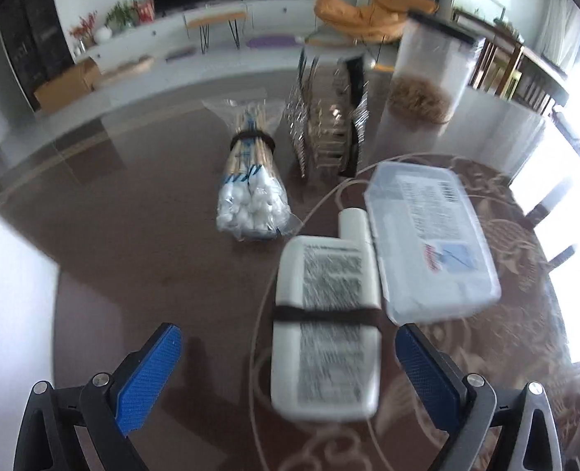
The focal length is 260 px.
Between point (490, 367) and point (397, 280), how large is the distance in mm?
100

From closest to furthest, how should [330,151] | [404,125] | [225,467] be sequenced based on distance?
1. [225,467]
2. [330,151]
3. [404,125]

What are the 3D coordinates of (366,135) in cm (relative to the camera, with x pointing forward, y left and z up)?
(21.6, -7.1, 9.3)

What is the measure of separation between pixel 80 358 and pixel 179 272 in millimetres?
95

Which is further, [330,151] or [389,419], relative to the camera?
[330,151]

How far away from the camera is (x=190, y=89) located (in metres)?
0.269

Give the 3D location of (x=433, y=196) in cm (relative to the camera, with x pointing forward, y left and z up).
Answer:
(13.4, -8.5, 2.5)

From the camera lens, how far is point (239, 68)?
151.5 centimetres

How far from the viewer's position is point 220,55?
168.8cm

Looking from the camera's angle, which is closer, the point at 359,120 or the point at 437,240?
the point at 437,240

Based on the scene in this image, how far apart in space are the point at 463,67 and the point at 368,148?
166 millimetres

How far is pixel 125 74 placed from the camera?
160.1 centimetres

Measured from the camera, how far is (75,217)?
0.166 m

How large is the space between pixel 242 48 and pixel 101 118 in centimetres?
209.8

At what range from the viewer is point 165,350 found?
0.301 feet

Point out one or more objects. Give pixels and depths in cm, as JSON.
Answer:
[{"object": "table", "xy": [136, 255], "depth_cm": 14.9}]

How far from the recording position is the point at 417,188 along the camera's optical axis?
0.136 metres

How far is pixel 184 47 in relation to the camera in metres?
1.820
